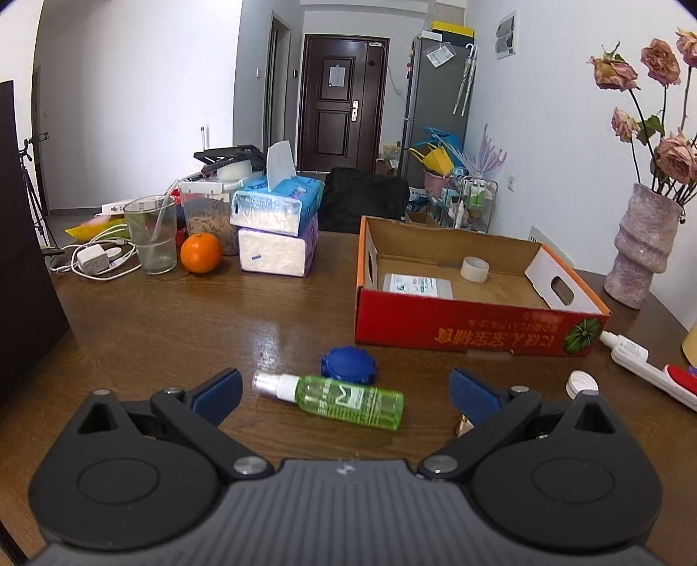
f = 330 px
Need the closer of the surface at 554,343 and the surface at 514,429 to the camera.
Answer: The surface at 514,429
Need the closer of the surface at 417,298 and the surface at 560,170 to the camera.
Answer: The surface at 417,298
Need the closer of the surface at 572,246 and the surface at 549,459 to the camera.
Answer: The surface at 549,459
